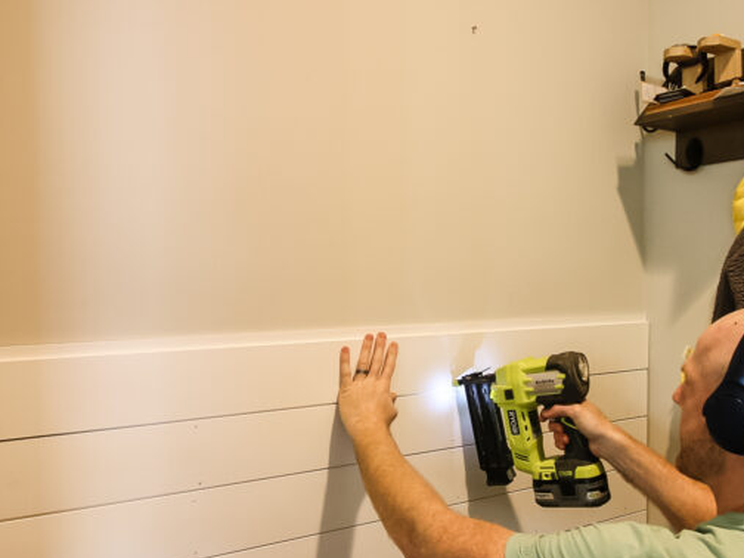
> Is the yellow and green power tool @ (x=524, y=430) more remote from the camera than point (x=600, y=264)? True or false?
False
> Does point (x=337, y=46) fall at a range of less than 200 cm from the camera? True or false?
True
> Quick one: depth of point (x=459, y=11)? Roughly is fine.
Approximately 145 cm
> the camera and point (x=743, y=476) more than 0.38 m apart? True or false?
True
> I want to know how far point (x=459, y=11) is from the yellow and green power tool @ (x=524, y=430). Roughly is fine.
Approximately 76 cm
